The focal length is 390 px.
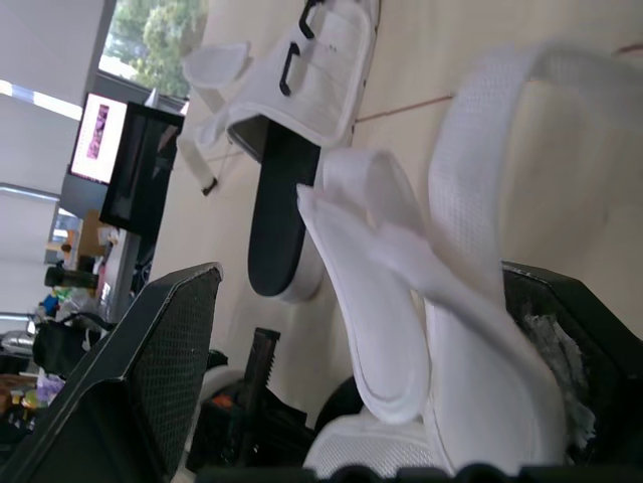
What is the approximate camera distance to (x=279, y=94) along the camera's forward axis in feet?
0.77

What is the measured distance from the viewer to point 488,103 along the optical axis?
0.08 m

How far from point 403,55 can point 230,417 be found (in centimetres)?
21.5

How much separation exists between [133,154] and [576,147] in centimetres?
124.2

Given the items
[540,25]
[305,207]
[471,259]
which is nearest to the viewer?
[471,259]

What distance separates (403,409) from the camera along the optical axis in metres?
0.10

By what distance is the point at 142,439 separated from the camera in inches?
2.39

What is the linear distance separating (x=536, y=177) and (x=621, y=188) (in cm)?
2.8

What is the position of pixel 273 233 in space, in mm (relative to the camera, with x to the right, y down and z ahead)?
(-35, -7, 276)

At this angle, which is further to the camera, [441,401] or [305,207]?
[305,207]

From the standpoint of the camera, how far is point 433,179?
0.259ft

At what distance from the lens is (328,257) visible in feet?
0.38

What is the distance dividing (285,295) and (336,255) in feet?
0.51

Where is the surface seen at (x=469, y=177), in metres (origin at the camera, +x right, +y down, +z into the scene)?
(0.027, -0.013, 0.074)

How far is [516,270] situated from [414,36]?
18.4cm

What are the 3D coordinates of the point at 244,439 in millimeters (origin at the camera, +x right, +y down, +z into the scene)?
(-39, 96, 193)

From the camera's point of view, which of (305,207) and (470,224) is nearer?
(470,224)

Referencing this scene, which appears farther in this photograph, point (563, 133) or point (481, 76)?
point (563, 133)

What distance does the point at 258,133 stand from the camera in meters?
0.30

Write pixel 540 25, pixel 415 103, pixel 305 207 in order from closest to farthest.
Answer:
1. pixel 305 207
2. pixel 540 25
3. pixel 415 103

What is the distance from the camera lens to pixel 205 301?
0.295 feet

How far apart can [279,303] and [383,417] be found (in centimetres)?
19.4

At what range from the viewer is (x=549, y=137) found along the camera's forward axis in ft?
0.46
